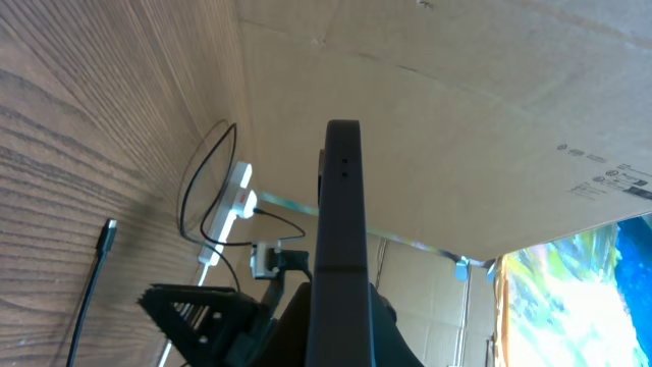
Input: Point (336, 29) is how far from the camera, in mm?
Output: 424 millimeters
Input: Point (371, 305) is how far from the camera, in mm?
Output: 76 millimeters
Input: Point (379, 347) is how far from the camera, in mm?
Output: 61 millimeters
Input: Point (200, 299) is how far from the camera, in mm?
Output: 283 millimeters
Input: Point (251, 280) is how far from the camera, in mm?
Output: 1022 millimeters
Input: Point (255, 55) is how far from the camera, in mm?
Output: 506 millimeters
